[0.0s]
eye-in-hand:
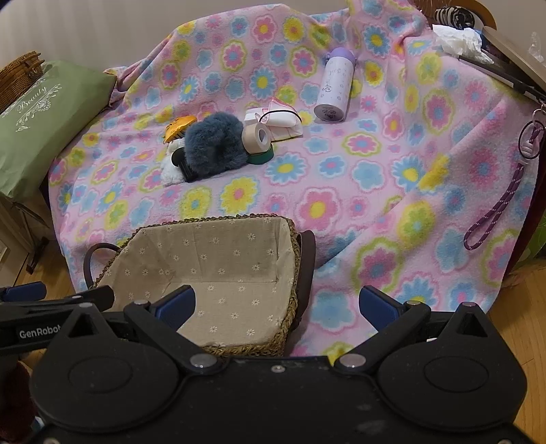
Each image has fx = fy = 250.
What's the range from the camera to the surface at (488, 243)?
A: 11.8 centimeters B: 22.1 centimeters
B

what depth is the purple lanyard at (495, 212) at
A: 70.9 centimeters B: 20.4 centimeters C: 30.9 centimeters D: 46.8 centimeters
B

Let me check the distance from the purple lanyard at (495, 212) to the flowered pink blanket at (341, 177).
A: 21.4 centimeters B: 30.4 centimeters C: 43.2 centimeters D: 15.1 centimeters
A

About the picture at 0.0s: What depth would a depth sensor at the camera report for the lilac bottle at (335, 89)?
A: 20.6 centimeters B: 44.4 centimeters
B

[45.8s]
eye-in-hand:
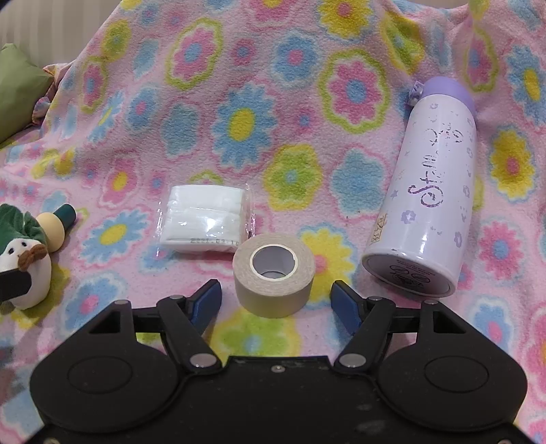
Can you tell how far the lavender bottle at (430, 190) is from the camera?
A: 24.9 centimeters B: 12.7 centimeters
B

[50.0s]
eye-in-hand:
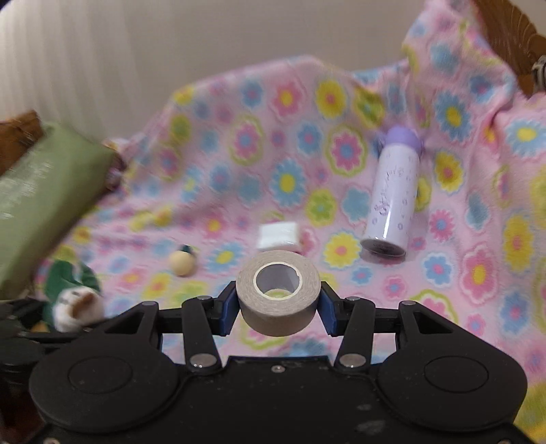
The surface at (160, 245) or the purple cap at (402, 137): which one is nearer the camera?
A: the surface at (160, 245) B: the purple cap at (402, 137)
B

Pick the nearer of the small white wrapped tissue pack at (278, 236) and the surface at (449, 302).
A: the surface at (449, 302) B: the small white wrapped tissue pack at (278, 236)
A

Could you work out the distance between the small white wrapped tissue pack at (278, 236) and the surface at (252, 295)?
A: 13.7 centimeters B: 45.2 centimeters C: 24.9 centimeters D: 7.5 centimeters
C

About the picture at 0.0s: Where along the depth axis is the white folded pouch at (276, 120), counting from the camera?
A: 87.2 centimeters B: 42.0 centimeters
B

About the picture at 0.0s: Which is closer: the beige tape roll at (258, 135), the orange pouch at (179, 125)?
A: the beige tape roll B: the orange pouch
A

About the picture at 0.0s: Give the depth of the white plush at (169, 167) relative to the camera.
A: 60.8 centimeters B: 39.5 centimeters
B

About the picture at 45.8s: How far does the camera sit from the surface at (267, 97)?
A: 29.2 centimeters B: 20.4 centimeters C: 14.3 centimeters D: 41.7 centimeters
B

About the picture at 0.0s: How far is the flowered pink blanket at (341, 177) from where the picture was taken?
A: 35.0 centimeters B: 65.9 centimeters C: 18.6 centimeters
A

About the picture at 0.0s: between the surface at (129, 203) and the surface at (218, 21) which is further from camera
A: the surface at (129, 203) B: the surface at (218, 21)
B

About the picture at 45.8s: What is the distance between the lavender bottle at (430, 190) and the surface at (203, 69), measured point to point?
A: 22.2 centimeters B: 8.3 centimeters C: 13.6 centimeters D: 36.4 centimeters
A

